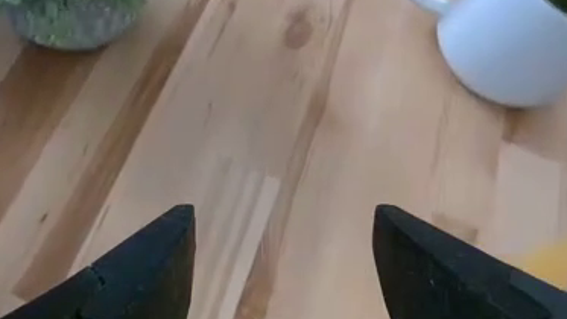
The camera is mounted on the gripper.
1. Pixel (298, 234) to pixel (73, 75), how far? In inches, please. A rough figure will do.
6in
2. Pixel (513, 20) to pixel (522, 126), how far? In inches, please. A rough figure will do.
3in
3. Pixel (239, 287) to pixel (233, 26), how far? In inches, please. A rough figure will do.
7in
4. Tell me the distance from the viewpoint to pixel (239, 287). In inches, please. A rough figure will do.
10in
5. Next: pixel (298, 234) or pixel (379, 67), which is closer to the camera?
Pixel (298, 234)
6. How far does pixel (513, 20) lie from the point of view of this shot? In inches, please. A rough figure will do.
12in
7. What's the z-distance of pixel (522, 126) from the camera? In inches, please. A rough figure will do.
14in
